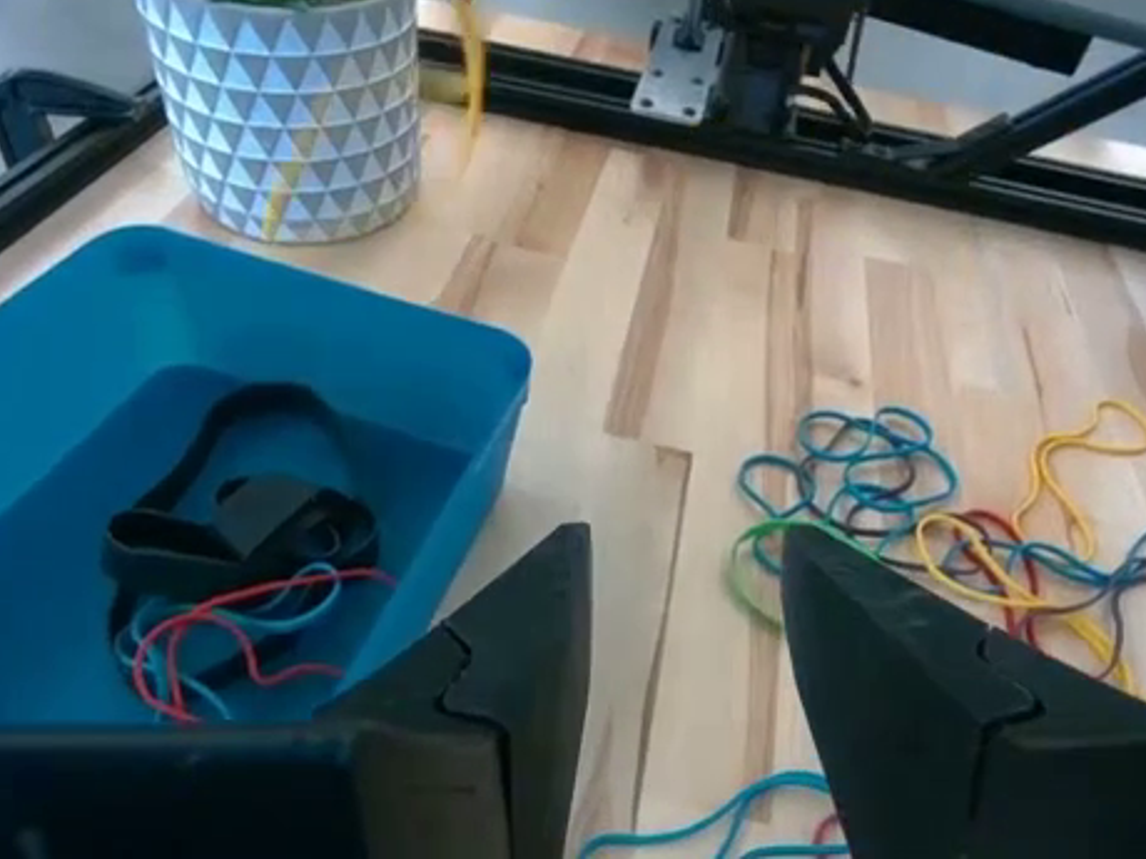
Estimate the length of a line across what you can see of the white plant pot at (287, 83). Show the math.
Actual size ≈ 12.1 cm
Edge pixels: (165, 102), (417, 102)
Size in the image = 417 - 165 = 252 px
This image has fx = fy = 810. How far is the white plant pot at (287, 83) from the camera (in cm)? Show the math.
Depth = focal length · actual size / size in the image = 810 · 12.1 / 252 = 38.9 cm
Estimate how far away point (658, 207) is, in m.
0.51
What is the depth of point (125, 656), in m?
0.26
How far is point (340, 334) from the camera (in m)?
0.33
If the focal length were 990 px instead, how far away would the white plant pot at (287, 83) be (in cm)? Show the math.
Depth = focal length · actual size / size in the image = 990 · 12.1 / 252 = 47.5 cm
